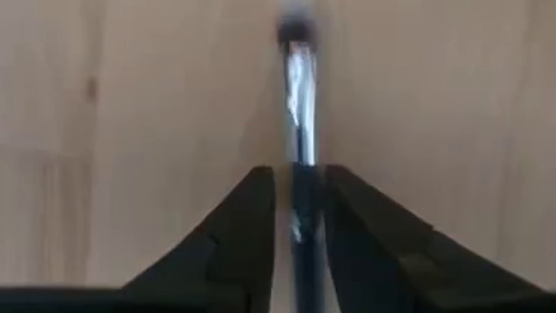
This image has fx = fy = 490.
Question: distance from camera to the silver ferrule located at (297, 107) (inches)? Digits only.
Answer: 3.9

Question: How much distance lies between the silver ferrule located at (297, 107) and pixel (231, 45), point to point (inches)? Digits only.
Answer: 0.7

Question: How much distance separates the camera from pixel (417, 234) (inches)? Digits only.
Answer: 3.0

